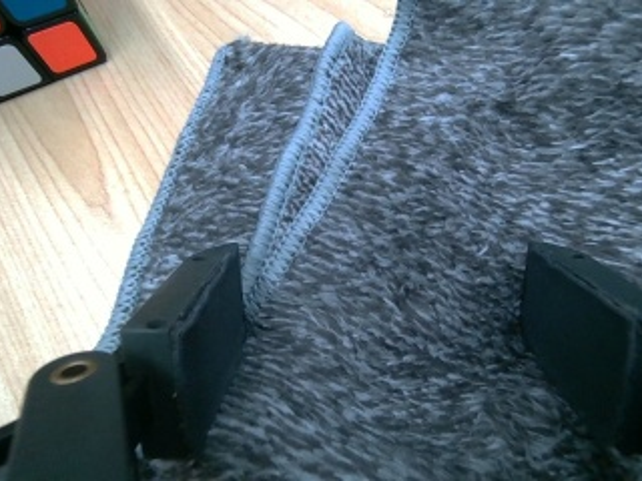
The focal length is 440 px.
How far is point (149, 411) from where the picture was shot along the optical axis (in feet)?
0.219

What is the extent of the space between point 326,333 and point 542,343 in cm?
4.4

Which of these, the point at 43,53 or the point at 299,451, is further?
the point at 43,53

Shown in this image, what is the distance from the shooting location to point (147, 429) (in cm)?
6.8

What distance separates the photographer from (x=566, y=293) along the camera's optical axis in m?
0.077

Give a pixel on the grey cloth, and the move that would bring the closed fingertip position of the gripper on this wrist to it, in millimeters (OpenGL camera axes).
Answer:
(482,159), offset (26, 29, 3)

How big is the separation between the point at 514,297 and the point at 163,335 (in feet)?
0.233

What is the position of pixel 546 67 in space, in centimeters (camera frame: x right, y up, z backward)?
(6.5, 5.0, -12.2)

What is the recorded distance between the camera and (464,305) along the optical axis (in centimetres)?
9.2

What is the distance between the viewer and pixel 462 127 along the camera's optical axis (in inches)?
4.49

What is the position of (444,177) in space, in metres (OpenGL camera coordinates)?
(0.030, 0.015, -0.105)

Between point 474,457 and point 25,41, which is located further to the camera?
point 25,41

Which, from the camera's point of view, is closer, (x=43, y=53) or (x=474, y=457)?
(x=474, y=457)

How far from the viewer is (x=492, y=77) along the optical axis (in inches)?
4.87

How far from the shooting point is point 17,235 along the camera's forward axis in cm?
12.4

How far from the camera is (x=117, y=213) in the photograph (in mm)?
125

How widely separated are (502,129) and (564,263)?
0.159ft

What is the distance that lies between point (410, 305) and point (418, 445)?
0.028m
